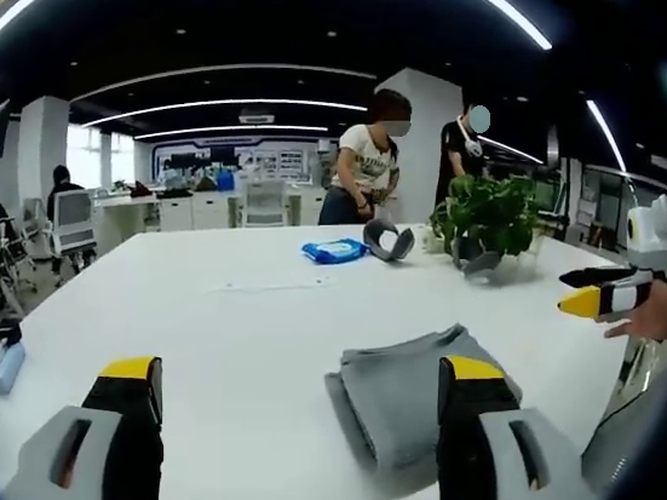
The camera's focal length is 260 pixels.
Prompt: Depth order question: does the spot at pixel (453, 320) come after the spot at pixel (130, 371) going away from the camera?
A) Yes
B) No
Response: A

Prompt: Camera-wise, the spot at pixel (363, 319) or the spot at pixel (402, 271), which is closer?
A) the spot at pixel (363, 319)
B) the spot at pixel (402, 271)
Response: A

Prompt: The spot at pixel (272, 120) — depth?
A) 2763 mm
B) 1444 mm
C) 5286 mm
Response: C

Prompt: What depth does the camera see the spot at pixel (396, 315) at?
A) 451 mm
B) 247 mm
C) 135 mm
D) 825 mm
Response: A

